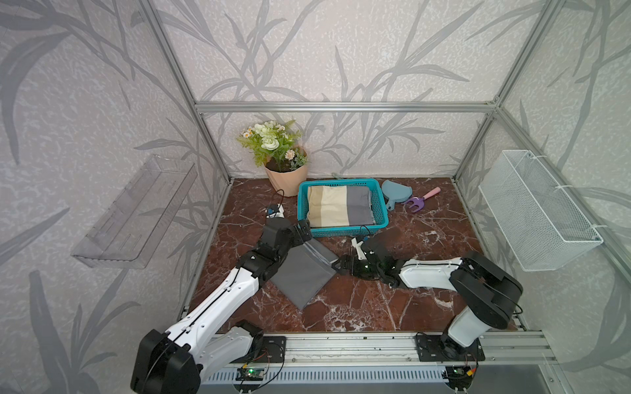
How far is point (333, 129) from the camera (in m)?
1.074
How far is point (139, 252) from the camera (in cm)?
55.9
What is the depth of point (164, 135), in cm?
82.4
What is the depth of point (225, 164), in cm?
120.3
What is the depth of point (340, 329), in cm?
79.2
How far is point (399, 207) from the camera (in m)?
1.118
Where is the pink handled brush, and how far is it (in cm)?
(436, 190), 116.7 cm
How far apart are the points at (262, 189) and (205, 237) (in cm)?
32.8
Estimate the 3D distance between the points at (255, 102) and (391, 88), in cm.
53.6
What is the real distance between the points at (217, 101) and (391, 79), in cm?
68.5
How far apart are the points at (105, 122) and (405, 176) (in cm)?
115.5
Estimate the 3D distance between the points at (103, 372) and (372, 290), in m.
0.774
